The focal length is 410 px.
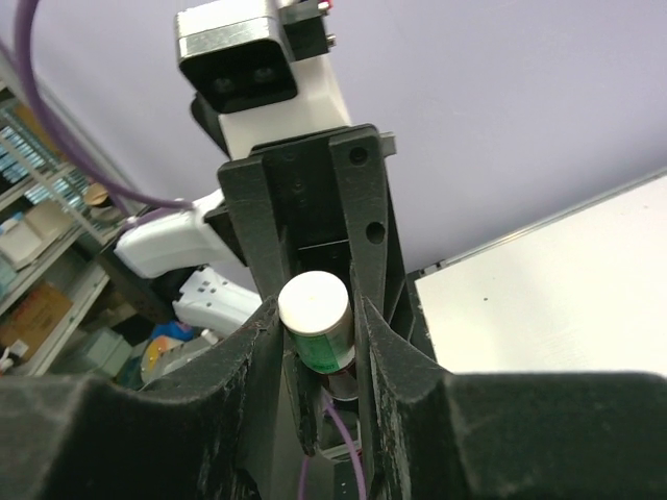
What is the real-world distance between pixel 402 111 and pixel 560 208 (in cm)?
33.0

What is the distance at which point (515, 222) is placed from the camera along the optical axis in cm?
71.1

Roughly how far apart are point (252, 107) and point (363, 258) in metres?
0.086

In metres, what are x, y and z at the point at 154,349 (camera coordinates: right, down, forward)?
(-0.950, 0.509, 2.130)

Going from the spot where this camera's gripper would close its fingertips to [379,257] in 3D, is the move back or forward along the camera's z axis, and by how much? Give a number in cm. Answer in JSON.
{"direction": "forward", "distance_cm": 2.0}

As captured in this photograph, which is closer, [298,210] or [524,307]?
[298,210]

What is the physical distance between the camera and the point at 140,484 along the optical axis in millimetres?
42

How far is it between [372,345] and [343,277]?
112 mm

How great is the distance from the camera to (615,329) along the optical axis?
0.464m

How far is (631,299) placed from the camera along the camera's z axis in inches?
18.95

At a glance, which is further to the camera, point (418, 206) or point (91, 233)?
point (91, 233)

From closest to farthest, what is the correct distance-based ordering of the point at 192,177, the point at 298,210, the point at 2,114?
the point at 298,210, the point at 192,177, the point at 2,114

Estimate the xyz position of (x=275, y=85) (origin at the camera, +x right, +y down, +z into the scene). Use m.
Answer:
(-0.026, -0.071, 0.174)

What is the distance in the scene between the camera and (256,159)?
17.6 centimetres

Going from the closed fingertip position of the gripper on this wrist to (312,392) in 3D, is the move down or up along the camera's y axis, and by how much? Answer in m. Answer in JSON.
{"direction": "down", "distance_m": 0.036}

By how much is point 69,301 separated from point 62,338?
286 mm

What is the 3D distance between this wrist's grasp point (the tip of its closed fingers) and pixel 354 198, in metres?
0.050

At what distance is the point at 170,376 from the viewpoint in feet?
0.261

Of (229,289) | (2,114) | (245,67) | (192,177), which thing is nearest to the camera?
(245,67)

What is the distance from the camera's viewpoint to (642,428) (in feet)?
0.102

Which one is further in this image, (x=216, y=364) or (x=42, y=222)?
(x=42, y=222)

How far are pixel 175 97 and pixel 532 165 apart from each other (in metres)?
0.552

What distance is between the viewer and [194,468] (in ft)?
0.185

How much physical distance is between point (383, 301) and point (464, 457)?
133 mm

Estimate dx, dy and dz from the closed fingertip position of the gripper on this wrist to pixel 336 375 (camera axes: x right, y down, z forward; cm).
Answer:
(0.6, 2.8, 0.9)

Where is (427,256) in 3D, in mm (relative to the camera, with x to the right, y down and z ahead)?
(167, 8, 750)

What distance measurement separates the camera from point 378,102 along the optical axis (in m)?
0.591
